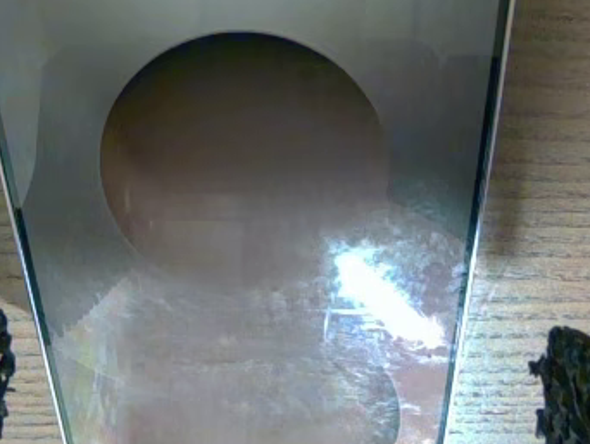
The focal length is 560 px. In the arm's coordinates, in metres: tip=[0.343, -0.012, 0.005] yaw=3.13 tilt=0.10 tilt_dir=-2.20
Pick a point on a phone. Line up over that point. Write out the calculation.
Phone: at (247, 194)
Going straight down, the gripper lands at: (278, 306)
Gap right in the picture ≈ -0.005 m
Gap up in the picture ≈ 0.025 m
Picture right, in the arm's axes = (cos(yaw), sin(yaw)) = (cos(3.13), sin(3.13)) = (-1.000, 0.012)
Picture up, in the arm's axes = (-sin(yaw), cos(yaw)) = (-0.012, -1.000)
Move = gap right × picture right + gap up × picture up = -0.005 × (-1.000, 0.012) + 0.025 × (-0.012, -1.000) = (0.005, -0.025) m
New position = tip + move = (0.343, -0.012) + (0.005, -0.025) = (0.348, -0.037) m
Distance to move = √(0.005² + (-0.025)²) = 0.025 m
Already lined up (within 0.02 m)? 0.025 ≥ 0.02, so no
